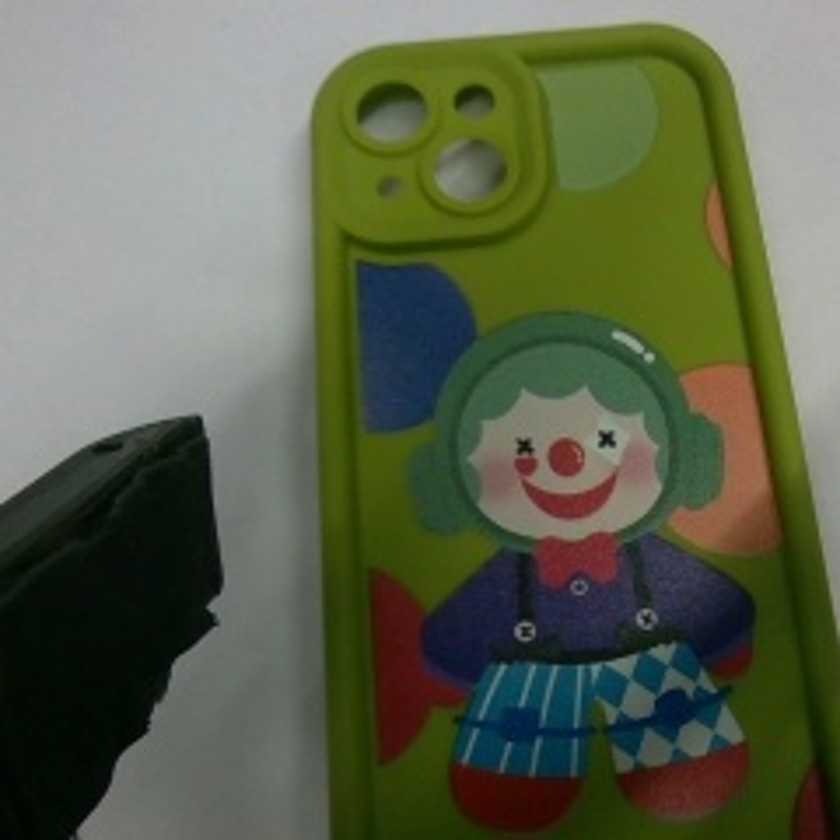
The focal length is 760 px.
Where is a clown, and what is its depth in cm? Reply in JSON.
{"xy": [596, 621], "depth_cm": 11.1}
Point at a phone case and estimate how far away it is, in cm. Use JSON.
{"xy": [586, 691], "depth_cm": 10.9}
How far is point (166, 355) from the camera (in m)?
0.13
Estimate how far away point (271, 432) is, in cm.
13.0
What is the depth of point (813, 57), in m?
0.15
